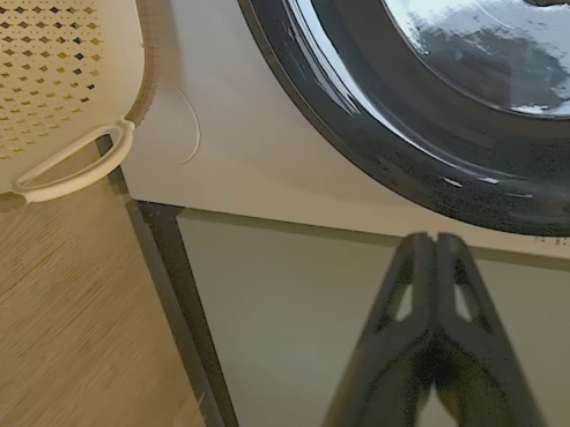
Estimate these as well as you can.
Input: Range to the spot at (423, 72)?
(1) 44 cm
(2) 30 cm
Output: 1
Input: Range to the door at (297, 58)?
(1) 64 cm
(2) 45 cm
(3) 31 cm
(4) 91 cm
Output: 2
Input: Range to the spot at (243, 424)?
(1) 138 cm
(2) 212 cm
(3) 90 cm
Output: 3
